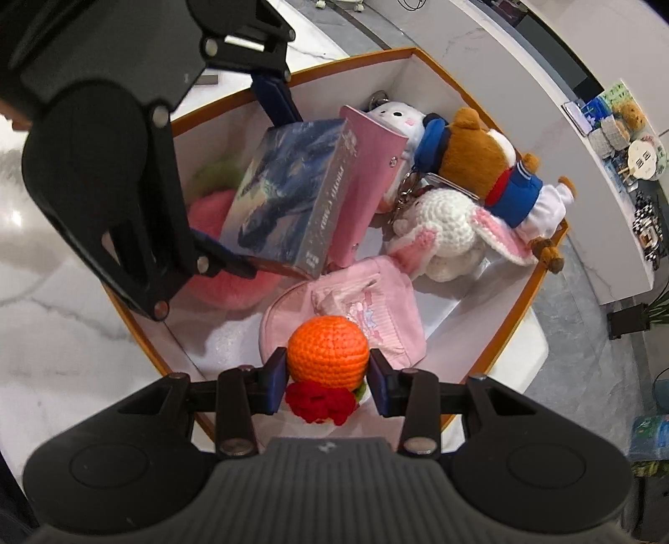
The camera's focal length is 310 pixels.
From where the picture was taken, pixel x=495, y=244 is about 19.3 cm away.
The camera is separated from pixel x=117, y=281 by 8.5 cm.
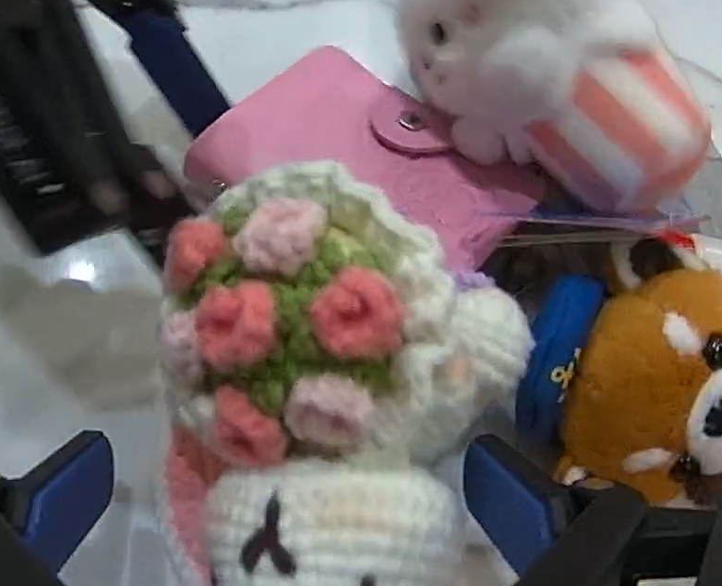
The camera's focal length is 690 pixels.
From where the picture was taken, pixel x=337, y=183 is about 13.3 cm away.
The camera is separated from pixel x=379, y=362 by 12.4 cm.
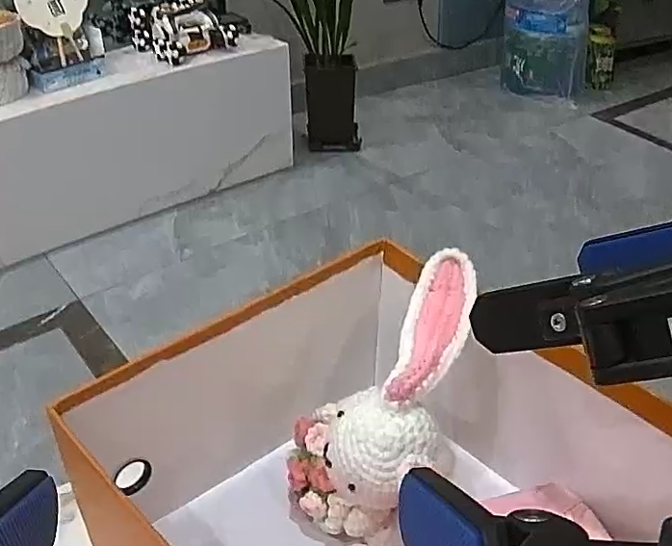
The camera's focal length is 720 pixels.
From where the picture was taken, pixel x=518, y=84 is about 212.1 cm away.
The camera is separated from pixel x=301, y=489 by 36.4 cm.
